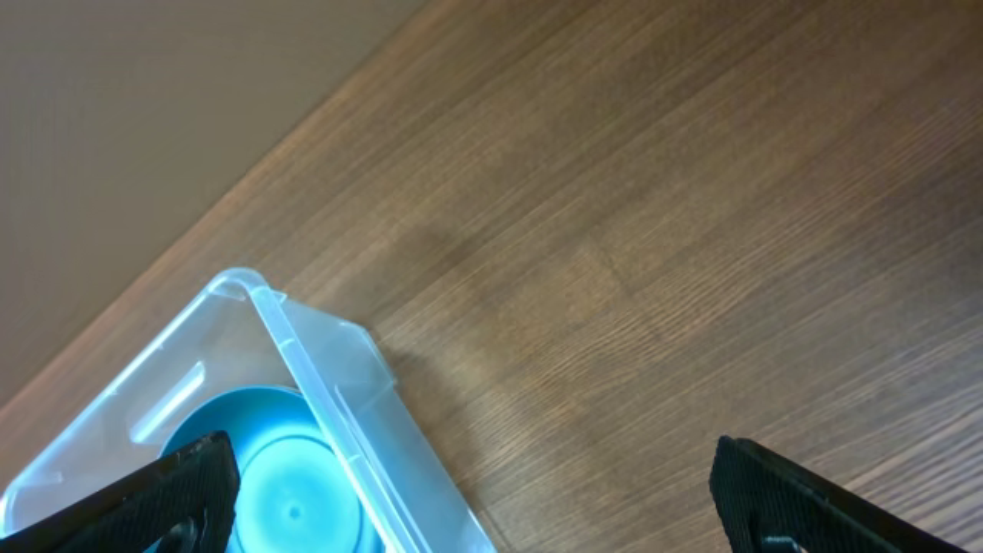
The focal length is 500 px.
Find the gripper-frame vertical offset from the pointing axis to the blue bowl at [298, 506].
Answer:
24.8 cm down
If we only count the gripper's forward direction, how far is the blue bowl at [298, 506] from the fingertips?
Answer:
19.8 cm
To grab the blue bowl at [298, 506], do I steer left or right?
Answer:
left
